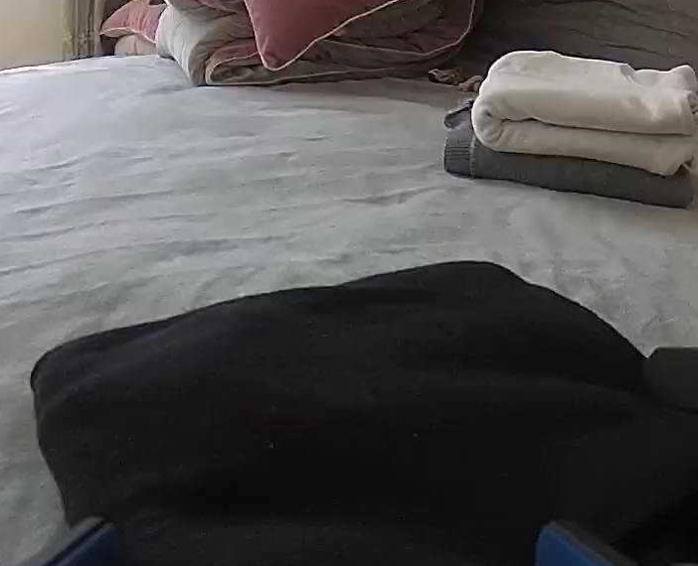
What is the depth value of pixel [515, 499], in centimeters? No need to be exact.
16cm, roughly.
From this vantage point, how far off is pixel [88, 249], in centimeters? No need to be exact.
It's 38cm away.
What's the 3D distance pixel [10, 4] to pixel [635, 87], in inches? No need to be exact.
About 92in, straight-line.
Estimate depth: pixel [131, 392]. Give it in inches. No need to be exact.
It's 7in away.
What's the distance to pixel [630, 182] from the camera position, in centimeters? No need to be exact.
Estimated at 54cm.
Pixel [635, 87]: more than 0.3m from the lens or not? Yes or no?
Yes
